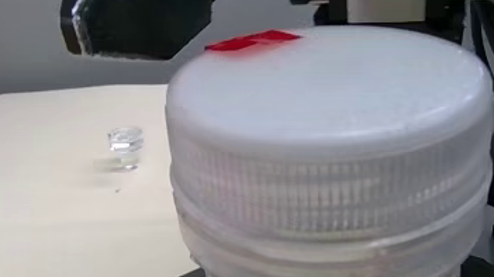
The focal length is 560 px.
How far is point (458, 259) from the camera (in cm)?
6.2
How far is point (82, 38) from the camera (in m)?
0.07
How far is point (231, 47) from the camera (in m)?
0.07
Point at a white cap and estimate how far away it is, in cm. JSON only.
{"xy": [339, 138], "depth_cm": 5.3}
